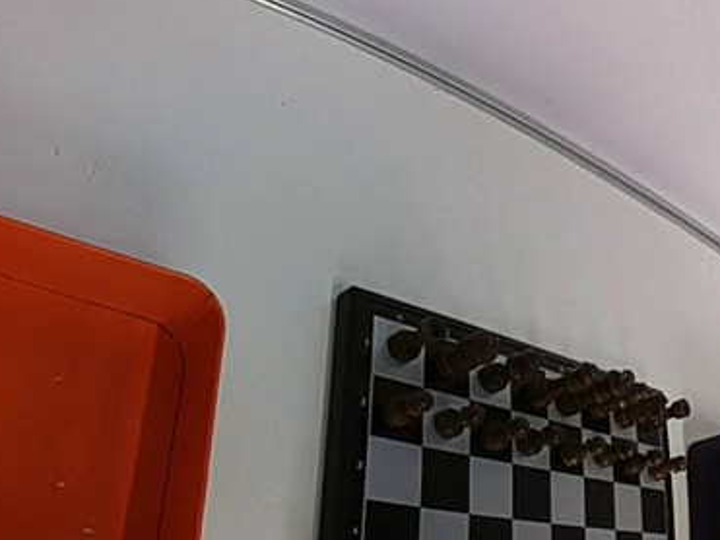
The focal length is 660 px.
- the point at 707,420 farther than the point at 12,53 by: 20.6 cm.
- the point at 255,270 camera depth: 33.4 cm.
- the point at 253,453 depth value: 29.2 cm.
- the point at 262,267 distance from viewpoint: 33.8 cm.
